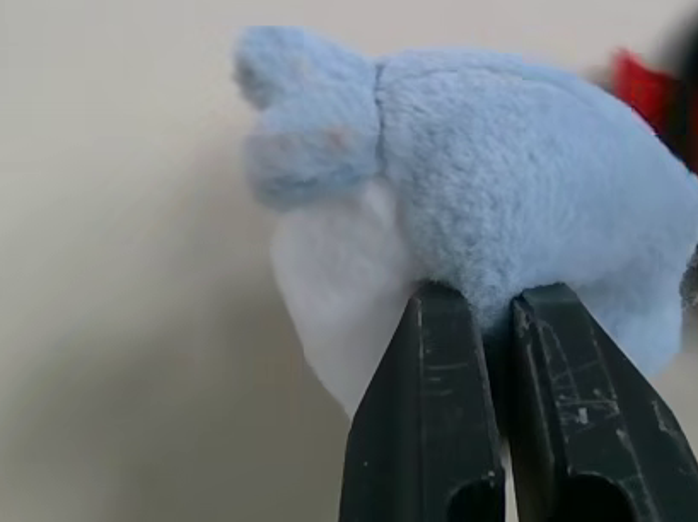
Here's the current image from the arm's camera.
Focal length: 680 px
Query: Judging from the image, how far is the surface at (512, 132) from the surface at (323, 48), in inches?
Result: roughly 1.2 inches
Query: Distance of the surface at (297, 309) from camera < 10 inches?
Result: yes
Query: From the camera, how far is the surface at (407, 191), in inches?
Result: roughly 3.7 inches
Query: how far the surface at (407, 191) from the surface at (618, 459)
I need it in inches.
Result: roughly 1.8 inches
